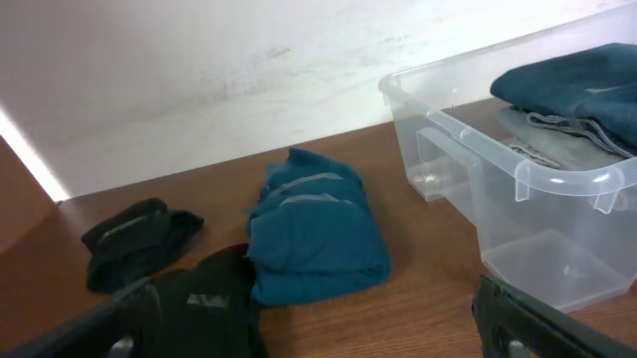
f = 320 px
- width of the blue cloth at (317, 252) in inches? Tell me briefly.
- Approximately 4.6 inches.
